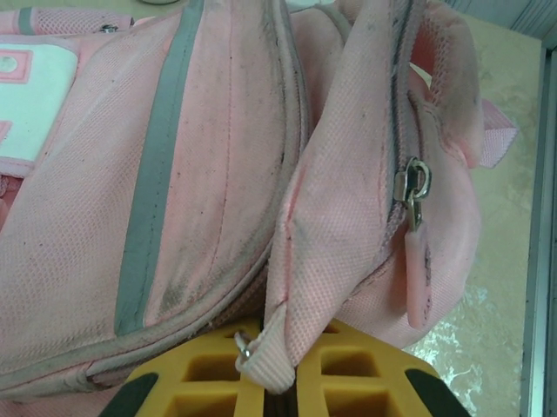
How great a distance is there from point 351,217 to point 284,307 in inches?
0.87

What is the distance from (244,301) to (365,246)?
3.2 cm

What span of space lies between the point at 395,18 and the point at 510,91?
41.5 centimetres

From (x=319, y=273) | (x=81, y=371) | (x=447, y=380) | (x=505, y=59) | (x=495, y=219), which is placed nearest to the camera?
(x=319, y=273)

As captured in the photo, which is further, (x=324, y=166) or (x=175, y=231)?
(x=175, y=231)

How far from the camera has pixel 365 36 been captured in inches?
2.93

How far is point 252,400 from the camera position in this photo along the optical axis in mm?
54

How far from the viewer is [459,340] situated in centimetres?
23.4

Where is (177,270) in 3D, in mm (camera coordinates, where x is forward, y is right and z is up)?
(97, -28, -18)

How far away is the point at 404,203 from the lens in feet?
0.244

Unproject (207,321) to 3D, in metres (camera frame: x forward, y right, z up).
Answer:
(0.081, -0.016, -0.027)

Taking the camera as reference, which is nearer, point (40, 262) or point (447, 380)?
point (40, 262)

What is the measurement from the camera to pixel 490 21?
18.85 inches

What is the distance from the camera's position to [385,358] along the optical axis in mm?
66

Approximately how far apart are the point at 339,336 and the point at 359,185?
0.034m

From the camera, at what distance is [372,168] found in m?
0.072

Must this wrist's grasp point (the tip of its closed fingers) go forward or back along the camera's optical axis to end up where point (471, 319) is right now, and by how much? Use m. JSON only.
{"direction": "forward", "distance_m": 0.150}

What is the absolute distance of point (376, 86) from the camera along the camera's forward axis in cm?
7.3

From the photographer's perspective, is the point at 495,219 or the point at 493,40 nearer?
the point at 495,219

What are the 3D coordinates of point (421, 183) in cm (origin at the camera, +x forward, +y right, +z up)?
(7.3, 3.1, 0.5)

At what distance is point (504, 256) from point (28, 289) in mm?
313

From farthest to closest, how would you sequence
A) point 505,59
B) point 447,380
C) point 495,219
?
point 505,59, point 495,219, point 447,380

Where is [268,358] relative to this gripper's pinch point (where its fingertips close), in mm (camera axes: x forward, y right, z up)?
(-35, -3, 9)

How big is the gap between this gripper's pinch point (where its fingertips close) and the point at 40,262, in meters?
0.080

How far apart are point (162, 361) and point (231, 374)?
1.4cm

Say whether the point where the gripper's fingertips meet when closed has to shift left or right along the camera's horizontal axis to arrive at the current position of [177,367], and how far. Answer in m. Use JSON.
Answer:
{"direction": "left", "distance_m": 0.021}

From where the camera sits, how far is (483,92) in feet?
1.272
